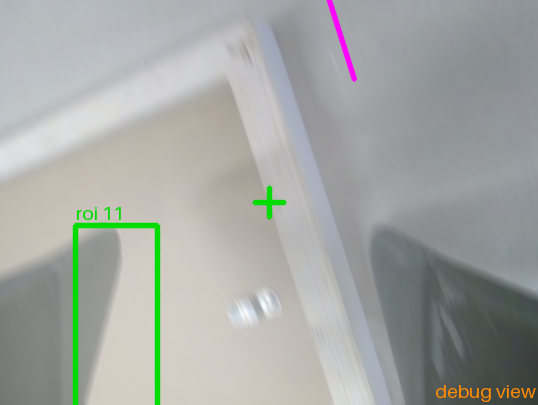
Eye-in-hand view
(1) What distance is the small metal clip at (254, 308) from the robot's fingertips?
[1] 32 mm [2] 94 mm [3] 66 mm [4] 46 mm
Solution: [4]
